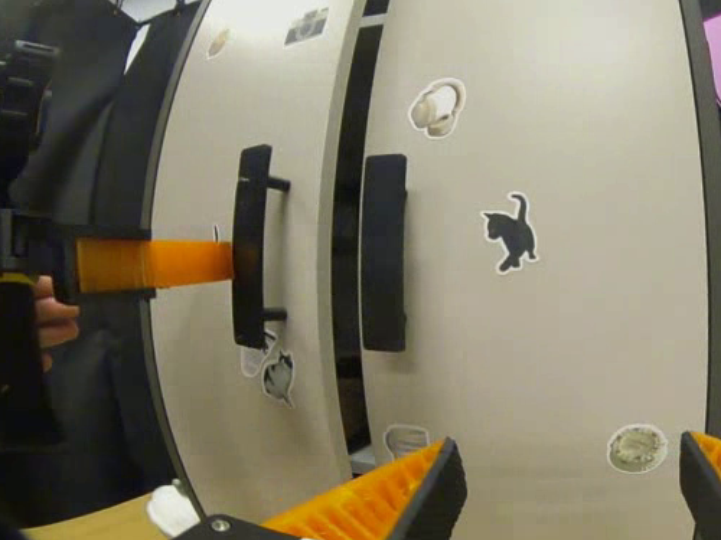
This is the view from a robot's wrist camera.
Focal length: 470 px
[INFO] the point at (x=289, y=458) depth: 31.5 cm
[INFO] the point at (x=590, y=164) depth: 26.8 cm
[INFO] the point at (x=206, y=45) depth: 41.2 cm
